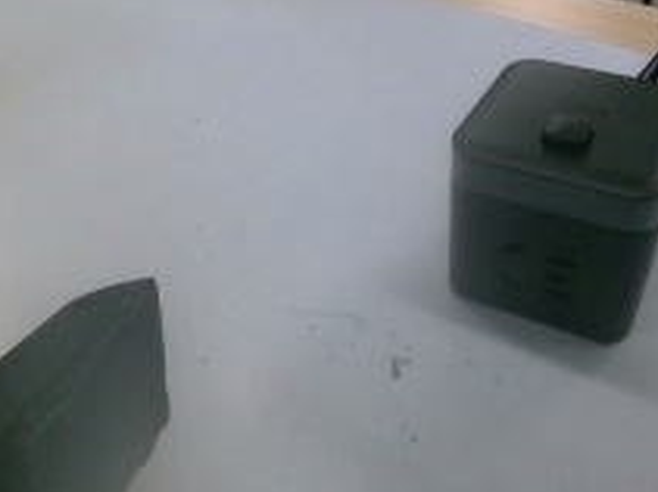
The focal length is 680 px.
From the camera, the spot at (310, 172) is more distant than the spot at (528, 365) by 8.3 centimeters.
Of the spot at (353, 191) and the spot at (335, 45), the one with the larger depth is the spot at (335, 45).
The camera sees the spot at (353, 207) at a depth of 25.7 centimeters.
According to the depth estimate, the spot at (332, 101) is 31.6 centimeters from the camera.
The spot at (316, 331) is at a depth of 21.3 centimeters.
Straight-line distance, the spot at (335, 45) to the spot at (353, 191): 12.6 centimeters.
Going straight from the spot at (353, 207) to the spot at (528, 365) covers 9.4 centimeters.
